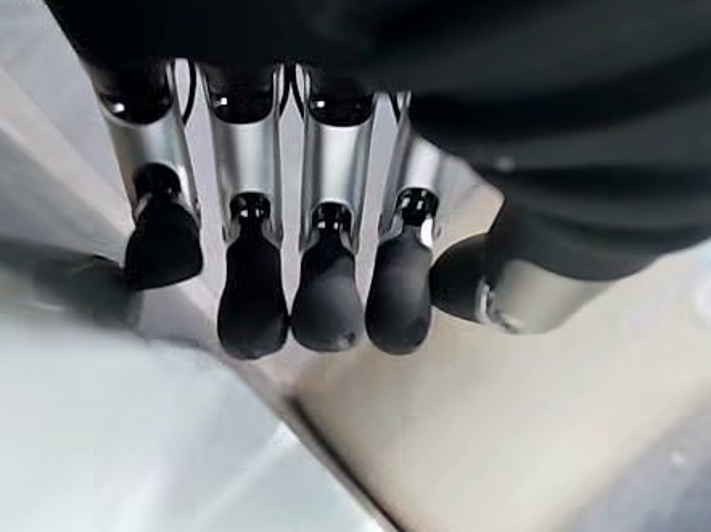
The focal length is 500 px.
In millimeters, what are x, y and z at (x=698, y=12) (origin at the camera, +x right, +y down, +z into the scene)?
(31, -23, 52)

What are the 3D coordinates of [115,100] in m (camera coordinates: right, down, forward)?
(-0.051, -0.035, 0.108)

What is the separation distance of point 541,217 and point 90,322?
9.0cm

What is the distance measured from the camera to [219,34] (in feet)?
0.23

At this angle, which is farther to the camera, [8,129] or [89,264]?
[8,129]

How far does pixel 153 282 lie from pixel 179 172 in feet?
0.10

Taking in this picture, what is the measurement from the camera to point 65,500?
0.07 m

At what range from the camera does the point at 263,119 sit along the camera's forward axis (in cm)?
12.0

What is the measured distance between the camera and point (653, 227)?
2.77 inches

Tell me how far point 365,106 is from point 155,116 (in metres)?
0.05

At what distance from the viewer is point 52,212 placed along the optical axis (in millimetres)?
135

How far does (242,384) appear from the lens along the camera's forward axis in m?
0.13

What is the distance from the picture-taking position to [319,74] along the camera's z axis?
111mm

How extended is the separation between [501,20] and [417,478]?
0.629ft

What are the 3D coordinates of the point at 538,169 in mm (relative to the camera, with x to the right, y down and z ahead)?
(22, -12, 67)

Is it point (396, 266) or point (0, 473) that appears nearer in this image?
point (0, 473)

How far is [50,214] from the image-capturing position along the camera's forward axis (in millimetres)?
134

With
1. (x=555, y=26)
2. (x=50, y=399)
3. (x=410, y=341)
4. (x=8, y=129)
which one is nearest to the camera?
(x=555, y=26)

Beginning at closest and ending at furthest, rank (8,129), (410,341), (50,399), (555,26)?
1. (555,26)
2. (50,399)
3. (410,341)
4. (8,129)

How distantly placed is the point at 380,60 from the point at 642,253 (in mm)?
46

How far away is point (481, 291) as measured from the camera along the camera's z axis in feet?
0.34

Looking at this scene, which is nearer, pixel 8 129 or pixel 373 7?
pixel 373 7
